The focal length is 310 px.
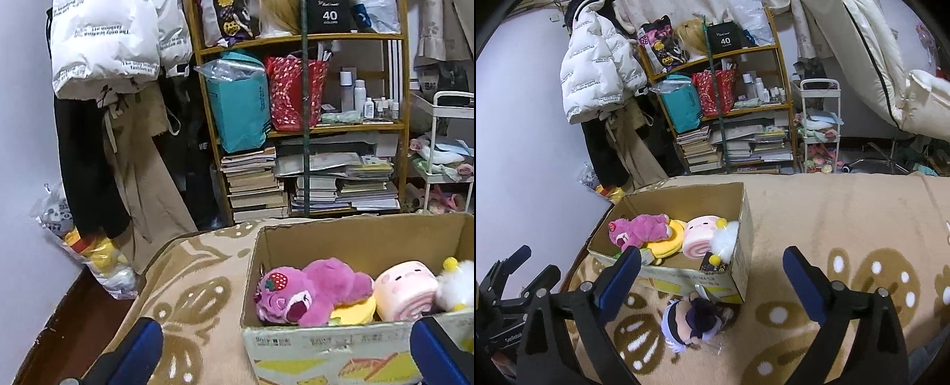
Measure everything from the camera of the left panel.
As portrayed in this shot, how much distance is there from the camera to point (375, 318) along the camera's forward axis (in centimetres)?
29.0

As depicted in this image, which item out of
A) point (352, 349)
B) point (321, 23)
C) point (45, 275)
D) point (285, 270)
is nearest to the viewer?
point (352, 349)

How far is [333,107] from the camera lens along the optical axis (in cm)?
110.3

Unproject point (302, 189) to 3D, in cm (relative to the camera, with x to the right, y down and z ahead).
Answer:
(23.6, -1.1, 109.2)

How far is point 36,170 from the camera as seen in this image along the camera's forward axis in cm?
91.6

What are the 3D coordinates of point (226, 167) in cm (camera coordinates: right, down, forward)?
(-3.7, -8.5, 107.1)

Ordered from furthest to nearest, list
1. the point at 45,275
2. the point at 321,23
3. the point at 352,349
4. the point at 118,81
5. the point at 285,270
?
the point at 45,275 > the point at 321,23 > the point at 118,81 > the point at 285,270 > the point at 352,349

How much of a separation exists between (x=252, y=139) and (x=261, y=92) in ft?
0.540

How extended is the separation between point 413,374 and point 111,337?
3.353 ft

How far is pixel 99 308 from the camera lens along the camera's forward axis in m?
1.086

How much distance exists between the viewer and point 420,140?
931 millimetres

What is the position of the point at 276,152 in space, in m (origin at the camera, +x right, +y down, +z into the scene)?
(0.142, -0.145, 1.097)

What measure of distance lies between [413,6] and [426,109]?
546 millimetres

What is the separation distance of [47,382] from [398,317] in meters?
1.115

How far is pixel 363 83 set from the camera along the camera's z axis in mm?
1015

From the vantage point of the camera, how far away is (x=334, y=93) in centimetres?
108.0

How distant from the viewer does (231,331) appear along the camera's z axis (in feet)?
1.137

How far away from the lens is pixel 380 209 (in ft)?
3.529

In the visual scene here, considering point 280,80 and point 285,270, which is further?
point 280,80

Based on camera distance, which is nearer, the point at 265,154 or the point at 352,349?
the point at 352,349

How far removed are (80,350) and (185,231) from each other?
1.999 feet

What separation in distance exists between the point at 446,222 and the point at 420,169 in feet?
2.302

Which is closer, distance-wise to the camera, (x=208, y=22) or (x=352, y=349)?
(x=352, y=349)
